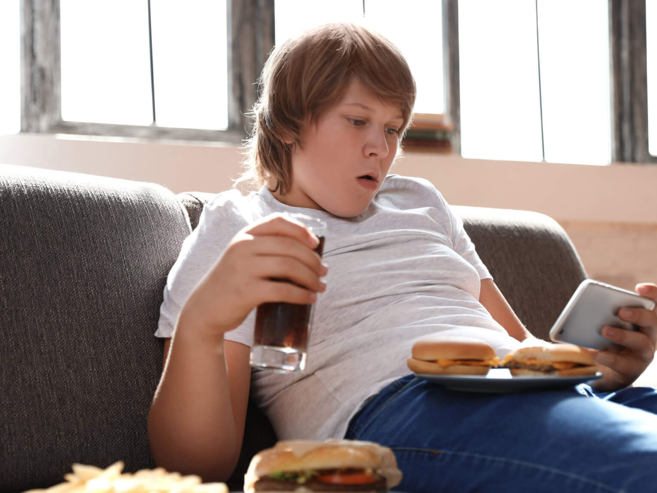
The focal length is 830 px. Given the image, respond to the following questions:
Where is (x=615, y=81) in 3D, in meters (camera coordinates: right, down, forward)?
(1.37, -0.79, 3.93)

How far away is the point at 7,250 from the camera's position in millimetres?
1318

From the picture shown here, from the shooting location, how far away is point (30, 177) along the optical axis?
1422 millimetres

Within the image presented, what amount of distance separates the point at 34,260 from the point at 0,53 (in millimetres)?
1992

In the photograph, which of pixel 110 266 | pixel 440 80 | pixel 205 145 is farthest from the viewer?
pixel 440 80

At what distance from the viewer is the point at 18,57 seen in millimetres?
3079

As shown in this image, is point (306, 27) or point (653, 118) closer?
point (306, 27)

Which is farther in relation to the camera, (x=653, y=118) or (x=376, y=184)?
(x=653, y=118)

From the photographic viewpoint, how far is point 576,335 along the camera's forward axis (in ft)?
4.17

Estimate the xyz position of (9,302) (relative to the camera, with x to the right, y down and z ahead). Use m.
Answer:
(-0.49, 0.08, 1.29)

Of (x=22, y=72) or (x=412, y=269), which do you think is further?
(x=22, y=72)

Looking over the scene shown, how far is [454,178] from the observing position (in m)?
3.31

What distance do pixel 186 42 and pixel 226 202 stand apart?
206 cm

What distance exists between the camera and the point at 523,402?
104 cm

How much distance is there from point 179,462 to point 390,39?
822 mm

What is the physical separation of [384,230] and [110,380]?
0.53 m

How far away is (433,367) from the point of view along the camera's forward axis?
1.07 meters

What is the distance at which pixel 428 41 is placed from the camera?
3.68 m

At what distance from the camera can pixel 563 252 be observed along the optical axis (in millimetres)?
1993

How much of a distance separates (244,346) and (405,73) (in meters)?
0.55

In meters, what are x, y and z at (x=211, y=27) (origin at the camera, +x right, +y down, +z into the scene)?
(-0.47, -0.87, 3.36)

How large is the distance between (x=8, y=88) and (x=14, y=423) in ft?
6.92

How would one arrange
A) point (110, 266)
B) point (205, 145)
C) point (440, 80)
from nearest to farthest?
point (110, 266) → point (205, 145) → point (440, 80)
